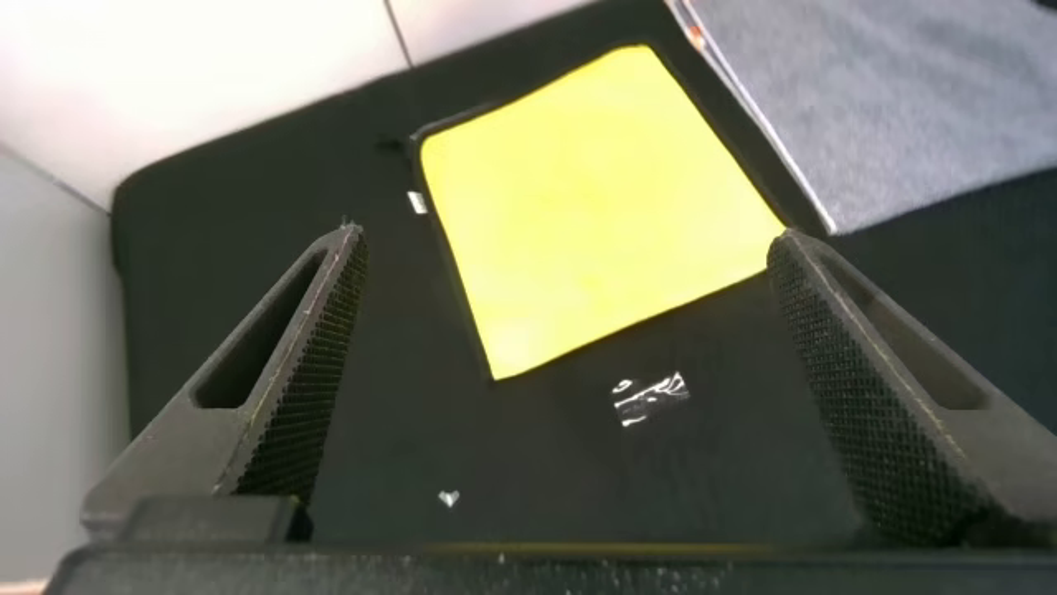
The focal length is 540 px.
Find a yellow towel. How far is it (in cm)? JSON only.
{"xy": [606, 217], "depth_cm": 49.5}
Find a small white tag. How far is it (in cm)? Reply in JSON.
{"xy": [417, 197], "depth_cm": 53.3}
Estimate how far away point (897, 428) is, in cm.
7.8
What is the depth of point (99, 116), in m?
0.53
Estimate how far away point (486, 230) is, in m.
0.51
